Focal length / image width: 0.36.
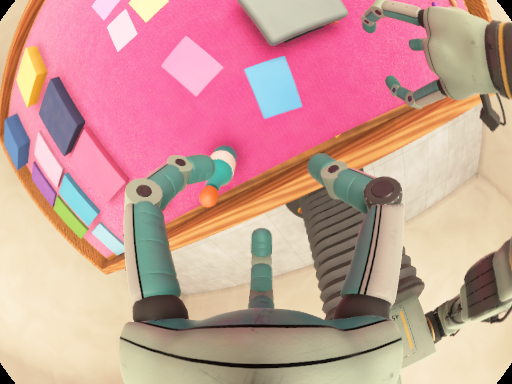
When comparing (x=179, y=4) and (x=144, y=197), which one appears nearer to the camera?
(x=144, y=197)

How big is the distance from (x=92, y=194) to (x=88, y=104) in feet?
1.147

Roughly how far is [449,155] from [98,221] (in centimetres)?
272.3

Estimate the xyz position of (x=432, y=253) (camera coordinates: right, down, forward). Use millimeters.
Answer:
(1723, 600, 1152)

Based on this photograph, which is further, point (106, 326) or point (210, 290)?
point (210, 290)

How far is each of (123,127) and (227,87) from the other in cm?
29.7

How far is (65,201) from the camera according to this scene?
0.547m

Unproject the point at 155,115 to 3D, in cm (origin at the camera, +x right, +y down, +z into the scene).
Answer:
(-23.9, -18.2, 37.1)

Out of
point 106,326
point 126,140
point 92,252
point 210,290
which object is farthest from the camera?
point 210,290

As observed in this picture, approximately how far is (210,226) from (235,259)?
5.162 ft

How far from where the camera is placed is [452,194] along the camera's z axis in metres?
1.319

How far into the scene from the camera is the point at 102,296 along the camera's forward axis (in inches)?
56.76

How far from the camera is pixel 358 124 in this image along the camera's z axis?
37.4 centimetres

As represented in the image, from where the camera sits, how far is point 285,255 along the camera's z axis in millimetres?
1865

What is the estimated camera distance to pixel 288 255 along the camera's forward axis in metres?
1.865

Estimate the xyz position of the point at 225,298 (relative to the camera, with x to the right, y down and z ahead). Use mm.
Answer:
(-414, 1446, 2213)

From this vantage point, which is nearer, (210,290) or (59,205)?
(59,205)

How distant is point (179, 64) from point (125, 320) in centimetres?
270.6

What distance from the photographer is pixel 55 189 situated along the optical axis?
50.9 cm

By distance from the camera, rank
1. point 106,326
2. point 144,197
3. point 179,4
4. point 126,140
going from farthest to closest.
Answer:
point 106,326 > point 126,140 > point 179,4 > point 144,197

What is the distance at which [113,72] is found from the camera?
0.295 m

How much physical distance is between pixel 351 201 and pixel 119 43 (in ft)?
1.788

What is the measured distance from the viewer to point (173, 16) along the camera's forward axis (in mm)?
238
